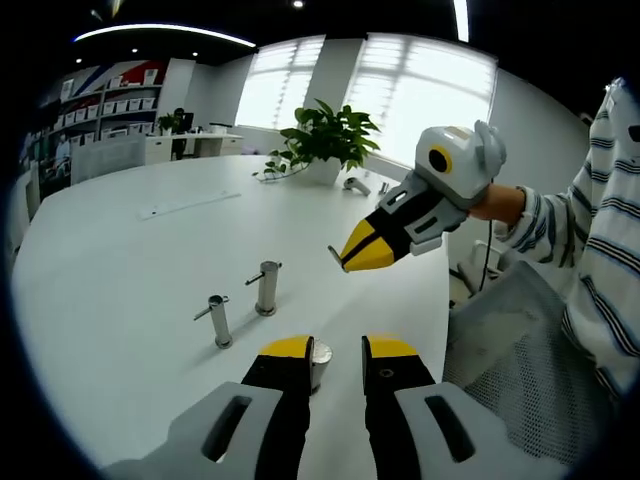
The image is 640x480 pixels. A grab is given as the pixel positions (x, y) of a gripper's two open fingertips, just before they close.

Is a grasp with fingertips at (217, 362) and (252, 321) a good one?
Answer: No

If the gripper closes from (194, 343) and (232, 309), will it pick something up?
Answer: Yes

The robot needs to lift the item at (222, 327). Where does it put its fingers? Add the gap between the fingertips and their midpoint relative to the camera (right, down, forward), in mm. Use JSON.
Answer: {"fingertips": [[202, 303], [231, 347]], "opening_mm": 58, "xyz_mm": [-108, 72, 160]}

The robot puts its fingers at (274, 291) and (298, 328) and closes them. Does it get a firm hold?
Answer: No

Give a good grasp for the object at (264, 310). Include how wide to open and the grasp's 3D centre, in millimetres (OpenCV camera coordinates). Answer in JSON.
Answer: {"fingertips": [[239, 290], [284, 286]], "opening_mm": 52, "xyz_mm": [-78, 48, 219]}

